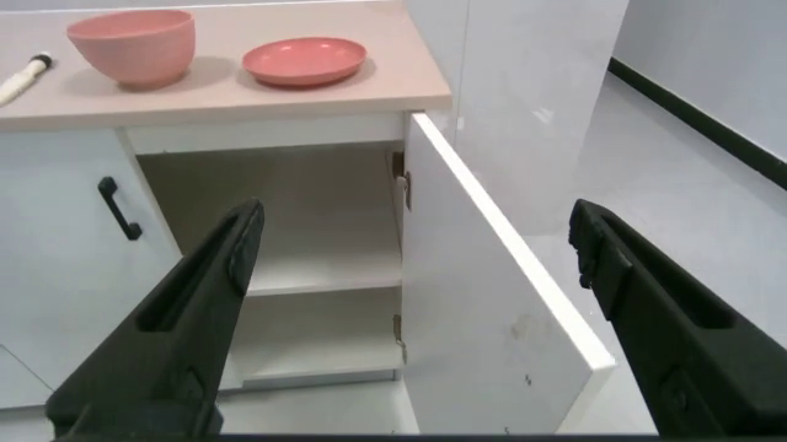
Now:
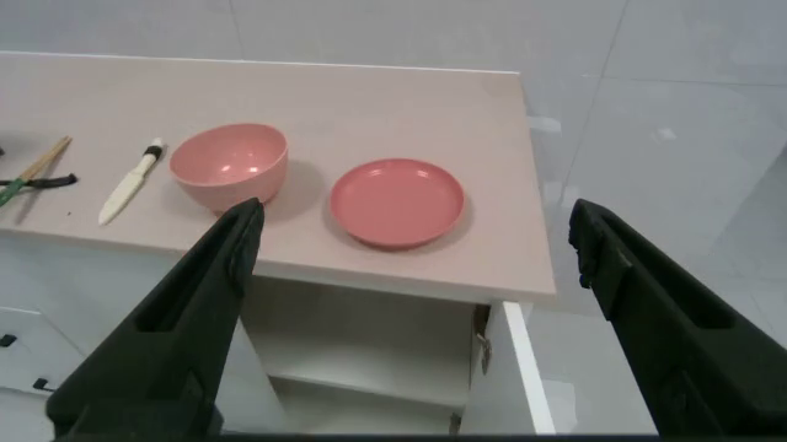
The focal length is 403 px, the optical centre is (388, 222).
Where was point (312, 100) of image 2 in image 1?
[210, 25]
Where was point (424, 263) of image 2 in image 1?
[340, 91]
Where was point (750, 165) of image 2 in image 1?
[592, 74]
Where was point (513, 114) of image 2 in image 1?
[398, 21]
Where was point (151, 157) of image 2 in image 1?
[41, 63]
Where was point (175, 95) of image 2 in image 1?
[55, 33]
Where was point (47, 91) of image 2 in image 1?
out of view
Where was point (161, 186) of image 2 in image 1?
[58, 82]
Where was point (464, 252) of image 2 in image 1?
[373, 83]
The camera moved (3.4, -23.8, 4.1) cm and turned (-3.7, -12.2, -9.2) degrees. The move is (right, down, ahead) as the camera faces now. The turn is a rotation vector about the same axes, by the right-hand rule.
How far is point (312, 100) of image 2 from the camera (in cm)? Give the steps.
In image 1: (210, 25)
Lens distortion: small
Without the rotation = (210, 25) rotated by (3.7, 12.2, 9.2) degrees = (334, -14)
Parallax in y = -14 − 100 = -114 px
Pixels from centre = -14 − 222 = -236 px
Depth = (focal length × move down − pixels from centre × move ahead) / parallax = (403 × (-23.8) − (-236) × 4.1) / (-114) = (-9591.4 − (-967.6)) / (-114) = -8623.8 / (-114) = 75.6 cm
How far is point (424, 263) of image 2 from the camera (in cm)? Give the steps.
In image 1: (340, 91)
Lens distortion: small
Without the rotation = (340, 91) rotated by (3.7, 12.2, 9.2) degrees = (450, 62)
Parallax in y = 62 − 263 = -201 px
Pixels from centre = 62 − 222 = -160 px
Depth = (focal length × move down − pixels from centre × move ahead) / parallax = (403 × (-23.8) − (-160) × 4.1) / (-201) = (-9591.4 − (-656)) / (-201) = -8935.4 / (-201) = 44.5 cm
